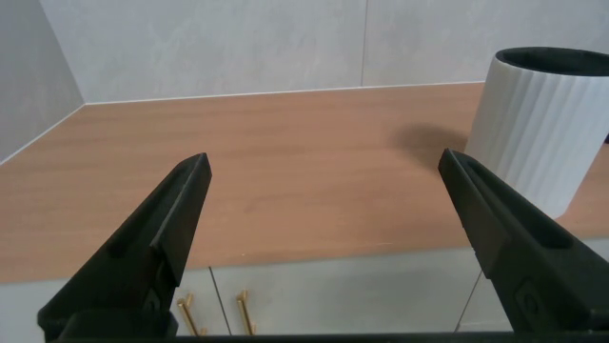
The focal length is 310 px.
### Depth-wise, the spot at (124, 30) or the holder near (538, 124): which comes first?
The holder near (538, 124)

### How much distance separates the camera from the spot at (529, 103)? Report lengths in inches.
13.5 in

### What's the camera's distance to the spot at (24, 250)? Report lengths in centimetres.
41.0 cm

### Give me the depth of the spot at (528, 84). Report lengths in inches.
13.3 in

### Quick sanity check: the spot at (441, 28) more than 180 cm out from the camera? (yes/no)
No

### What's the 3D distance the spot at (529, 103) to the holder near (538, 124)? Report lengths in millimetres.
26 mm

